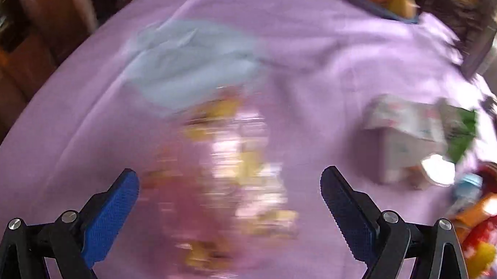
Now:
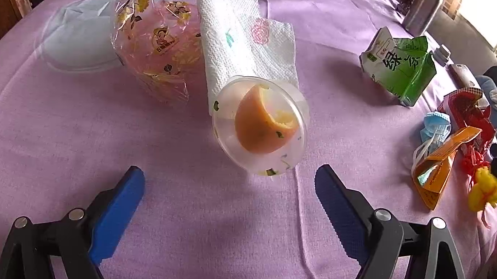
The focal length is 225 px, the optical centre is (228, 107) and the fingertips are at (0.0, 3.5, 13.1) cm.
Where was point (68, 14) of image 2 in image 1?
[150, 39]
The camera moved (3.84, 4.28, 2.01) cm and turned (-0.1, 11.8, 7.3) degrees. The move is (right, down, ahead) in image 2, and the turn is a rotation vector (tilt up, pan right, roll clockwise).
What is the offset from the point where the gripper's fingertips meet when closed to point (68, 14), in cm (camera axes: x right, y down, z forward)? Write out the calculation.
In image 1: (150, 39)
Lens distortion: too large to triangulate
Depth ≈ 19.4 cm
Right of the camera ≈ -18.6 cm
Down from the camera ≈ -10.8 cm
Offset = (right, down, depth) − fingertips = (-18.6, -10.8, 19.4) − (0.0, 3.5, 13.1) = (-18.6, -14.3, 6.3) cm
Between the fingers? no
